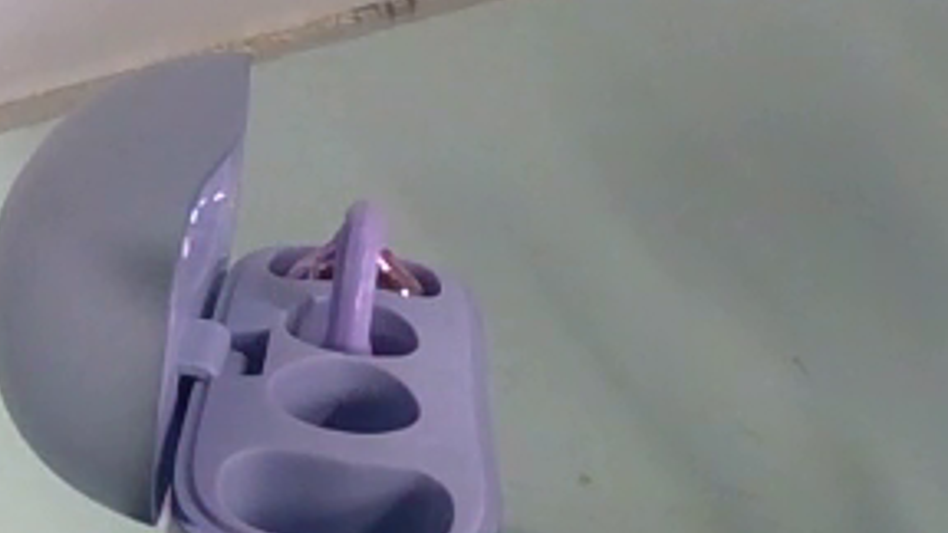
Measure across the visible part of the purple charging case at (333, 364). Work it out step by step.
True span: about 4.1 cm
Edge pixels: (110, 506), (458, 286)
Span in pixels = sqrt((458 - 110)^2 + (506 - 286)^2) = 412 px
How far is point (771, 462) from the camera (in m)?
0.52
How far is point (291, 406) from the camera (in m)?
0.13
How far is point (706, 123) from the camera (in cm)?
62.7
